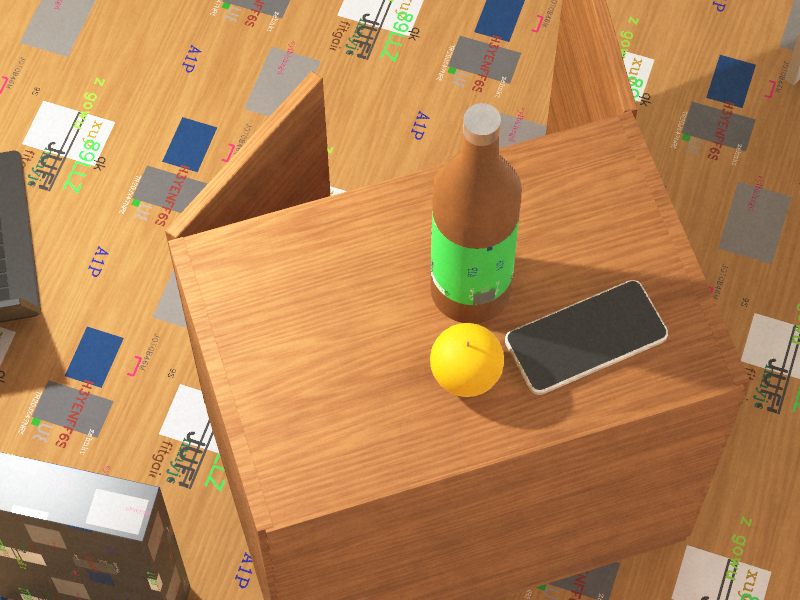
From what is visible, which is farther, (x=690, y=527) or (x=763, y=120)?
(x=763, y=120)

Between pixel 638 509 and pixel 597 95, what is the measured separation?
1.411 feet

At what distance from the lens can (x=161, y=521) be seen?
1930 mm

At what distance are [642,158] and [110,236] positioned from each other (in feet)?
2.39

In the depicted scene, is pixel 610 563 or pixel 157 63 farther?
pixel 157 63

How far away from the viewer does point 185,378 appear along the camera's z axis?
7.459 ft

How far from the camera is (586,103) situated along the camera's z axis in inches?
83.50

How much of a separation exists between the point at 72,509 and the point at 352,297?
0.34 meters

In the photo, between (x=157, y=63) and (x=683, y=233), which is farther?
(x=157, y=63)

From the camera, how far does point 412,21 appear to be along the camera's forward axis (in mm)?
2490

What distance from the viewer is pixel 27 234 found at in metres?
2.34

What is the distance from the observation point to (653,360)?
182.2 cm

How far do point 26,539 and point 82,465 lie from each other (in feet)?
0.95

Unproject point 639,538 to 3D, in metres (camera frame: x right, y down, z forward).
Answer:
(0.257, 0.256, 2.125)

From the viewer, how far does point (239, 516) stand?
2.17 m

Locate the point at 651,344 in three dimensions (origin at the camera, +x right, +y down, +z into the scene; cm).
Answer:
(23.1, 4.1, 182.1)

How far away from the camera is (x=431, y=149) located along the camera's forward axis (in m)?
2.41

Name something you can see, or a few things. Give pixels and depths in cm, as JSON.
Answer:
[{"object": "bottle", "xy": [475, 223], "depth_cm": 166.9}]
